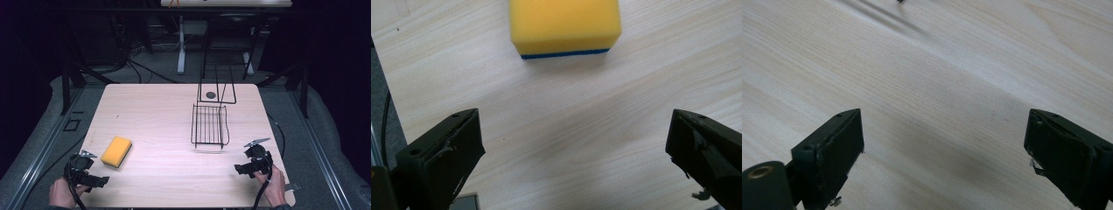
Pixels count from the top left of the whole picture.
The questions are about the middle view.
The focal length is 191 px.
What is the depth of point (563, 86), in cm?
14.8
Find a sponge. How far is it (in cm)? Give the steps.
Location: (565, 23)
Edges: (510, 29), (621, 29)
Size in the image = 621 − 510 = 111 px
Actual size ≈ 6.8 cm
Distance from the camera = focal length × actual size / size in the image = 191 × 6.8 / 111 = 11.7 cm
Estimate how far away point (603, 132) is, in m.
0.144
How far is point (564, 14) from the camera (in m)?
0.114
